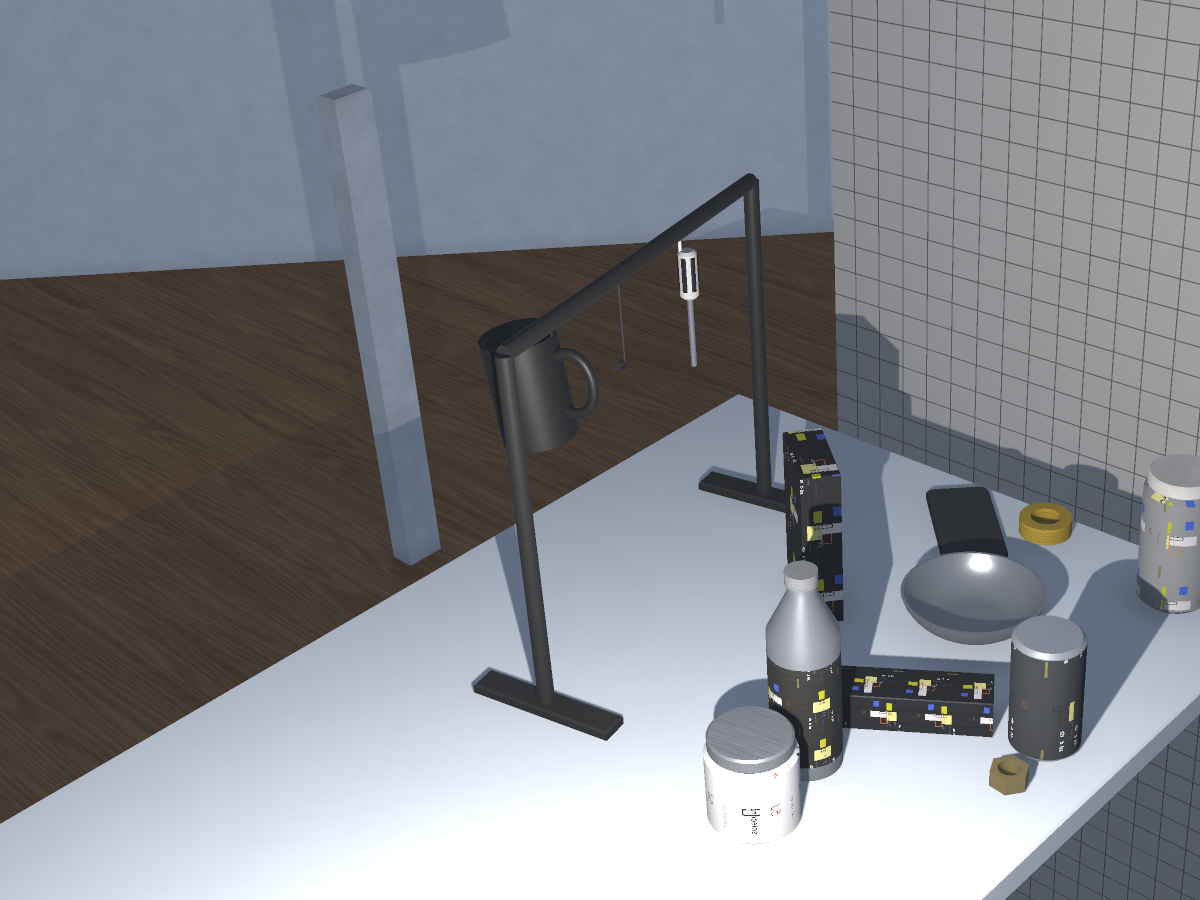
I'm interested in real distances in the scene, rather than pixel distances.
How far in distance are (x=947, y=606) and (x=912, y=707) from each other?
0.205 metres

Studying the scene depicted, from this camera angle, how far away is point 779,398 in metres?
4.058

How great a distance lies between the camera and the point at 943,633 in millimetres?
1768

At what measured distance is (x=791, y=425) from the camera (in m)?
2.213

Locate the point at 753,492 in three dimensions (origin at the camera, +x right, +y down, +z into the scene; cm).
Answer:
(17.6, 4.9, 206.2)

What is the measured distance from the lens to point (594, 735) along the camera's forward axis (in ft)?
5.646

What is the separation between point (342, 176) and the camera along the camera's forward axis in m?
3.179

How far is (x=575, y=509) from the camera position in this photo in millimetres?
2085

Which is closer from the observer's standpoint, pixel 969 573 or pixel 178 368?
pixel 969 573

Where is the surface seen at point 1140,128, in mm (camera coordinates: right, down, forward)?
(590, -351, 1962)

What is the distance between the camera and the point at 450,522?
371.7cm

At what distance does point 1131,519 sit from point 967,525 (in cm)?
33.0

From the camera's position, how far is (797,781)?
1.566 m

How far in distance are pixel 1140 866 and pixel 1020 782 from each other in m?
0.938

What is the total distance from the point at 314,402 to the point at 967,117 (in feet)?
7.864

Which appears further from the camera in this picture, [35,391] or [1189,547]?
[35,391]
